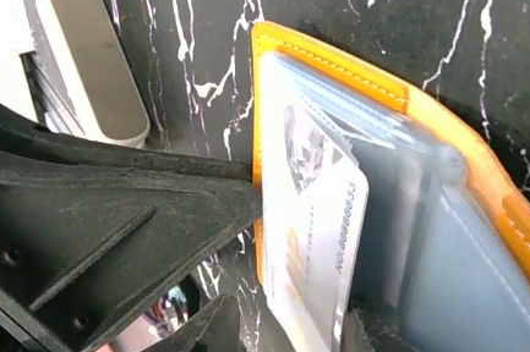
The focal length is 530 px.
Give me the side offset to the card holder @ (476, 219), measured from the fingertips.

right: 0.039 m

